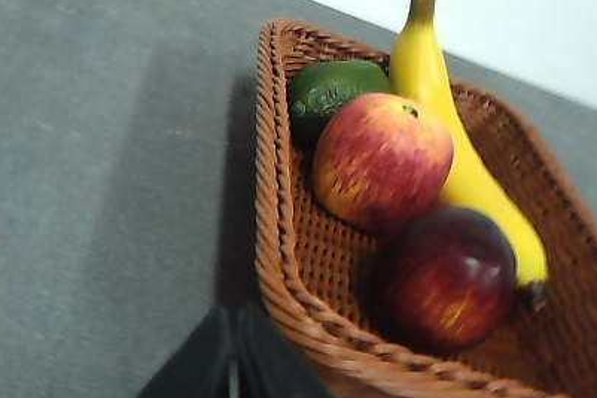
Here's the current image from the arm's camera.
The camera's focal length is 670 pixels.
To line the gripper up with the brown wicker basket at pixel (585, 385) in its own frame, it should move 15.7 centimetres right and 13.0 centimetres down.
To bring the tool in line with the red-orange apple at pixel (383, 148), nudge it right.
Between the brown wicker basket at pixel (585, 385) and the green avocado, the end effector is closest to the brown wicker basket.
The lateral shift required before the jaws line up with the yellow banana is 11.4 centimetres right.
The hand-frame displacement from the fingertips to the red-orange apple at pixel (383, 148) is 7.3 centimetres right, 4.0 centimetres down and 21.3 centimetres forward.
